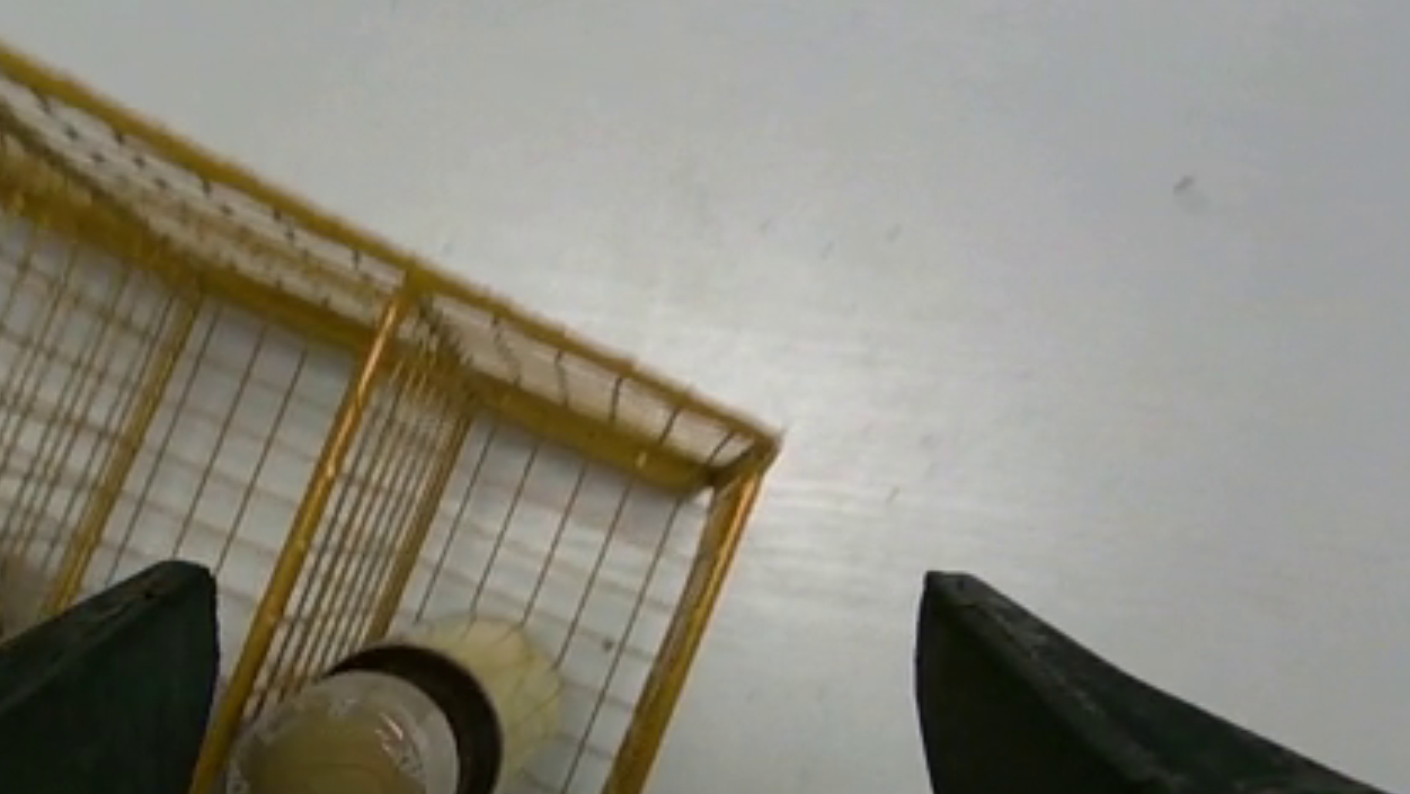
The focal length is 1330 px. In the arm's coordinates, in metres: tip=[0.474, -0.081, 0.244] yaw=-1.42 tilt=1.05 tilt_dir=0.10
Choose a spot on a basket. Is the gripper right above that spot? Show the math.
Basket: pixel (163, 363)
Going straight down, the gripper lands at: (536, 634)
Offset right in the picture ≈ -0.106 m
Offset up in the picture ≈ 0.076 m
Picture right, in the arm's axes = (cos(yaw), sin(yaw)) = (cos(-1.42), sin(-1.42)) = (0.150, -0.989)
Picture up, in the arm's axes = (-sin(yaw), cos(yaw)) = (0.989, 0.150)
Move = offset right × picture right + offset up × picture up = -0.106 × (0.150, -0.989) + 0.076 × (0.989, 0.150) = (0.059, 0.116) m
New position = tip + move = (0.474, -0.081) + (0.059, 0.116) = (0.533, 0.035) m
Length of the move = √(0.059² + 0.116²) = 0.130 m
Lined up (within 0.02 m)? 0.130 ≥ 0.02, so no
